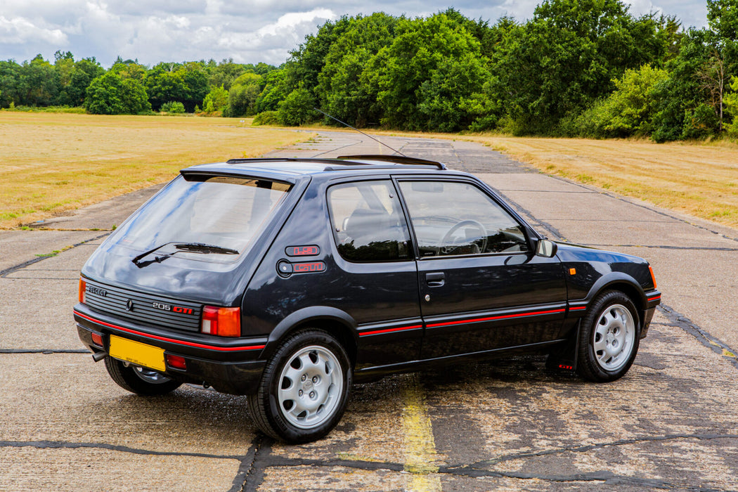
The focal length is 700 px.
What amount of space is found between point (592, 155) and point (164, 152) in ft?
73.7

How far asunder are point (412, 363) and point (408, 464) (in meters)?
0.79

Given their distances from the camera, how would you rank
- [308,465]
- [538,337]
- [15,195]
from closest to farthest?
[308,465]
[538,337]
[15,195]

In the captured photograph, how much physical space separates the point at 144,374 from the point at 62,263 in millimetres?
5292

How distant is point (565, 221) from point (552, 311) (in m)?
9.36

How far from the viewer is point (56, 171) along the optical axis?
943 inches

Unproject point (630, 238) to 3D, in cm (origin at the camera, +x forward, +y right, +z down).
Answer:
(1184, 442, -12)

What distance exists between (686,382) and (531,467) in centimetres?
202

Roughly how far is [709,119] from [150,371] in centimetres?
5319

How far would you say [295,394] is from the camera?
370 cm

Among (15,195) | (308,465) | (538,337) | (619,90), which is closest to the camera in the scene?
(308,465)

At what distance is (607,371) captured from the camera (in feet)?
16.2

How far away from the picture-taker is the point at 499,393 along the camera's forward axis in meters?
4.63

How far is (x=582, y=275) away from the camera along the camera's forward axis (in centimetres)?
480

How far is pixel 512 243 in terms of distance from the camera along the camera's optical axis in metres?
4.62

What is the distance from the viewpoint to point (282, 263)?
3.59 meters

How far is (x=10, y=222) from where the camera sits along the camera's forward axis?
41.8 ft

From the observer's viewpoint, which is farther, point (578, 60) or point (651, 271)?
point (578, 60)

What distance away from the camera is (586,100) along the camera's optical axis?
64875 mm

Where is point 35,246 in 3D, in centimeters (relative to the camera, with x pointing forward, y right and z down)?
(1038, -494, 1)

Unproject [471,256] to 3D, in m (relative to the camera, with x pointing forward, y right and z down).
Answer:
(4.38, 0.64, 0.07)

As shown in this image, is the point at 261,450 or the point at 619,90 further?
the point at 619,90

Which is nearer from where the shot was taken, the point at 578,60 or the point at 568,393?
the point at 568,393
